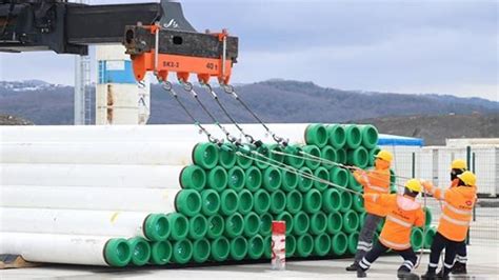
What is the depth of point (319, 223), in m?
18.688
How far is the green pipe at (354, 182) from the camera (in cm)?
1904.7
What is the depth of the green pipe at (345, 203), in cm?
1910.9
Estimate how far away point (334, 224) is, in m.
18.953
